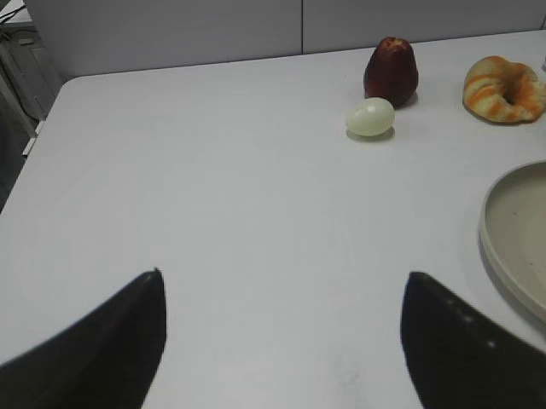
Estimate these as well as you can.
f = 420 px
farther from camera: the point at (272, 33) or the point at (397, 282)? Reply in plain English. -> Given the point at (272, 33) and the point at (397, 282), the farther one from the lens is the point at (272, 33).
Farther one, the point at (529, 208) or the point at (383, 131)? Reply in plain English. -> Between the point at (529, 208) and the point at (383, 131), the greater distance from the camera belongs to the point at (383, 131).
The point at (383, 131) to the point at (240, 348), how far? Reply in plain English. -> The 3D distance between the point at (383, 131) and the point at (240, 348) comes to 313 mm.
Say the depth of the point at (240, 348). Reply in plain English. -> The picture puts the point at (240, 348) at a depth of 355 mm.
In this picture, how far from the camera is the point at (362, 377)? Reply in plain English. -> The camera is separated from the point at (362, 377) by 333 mm.
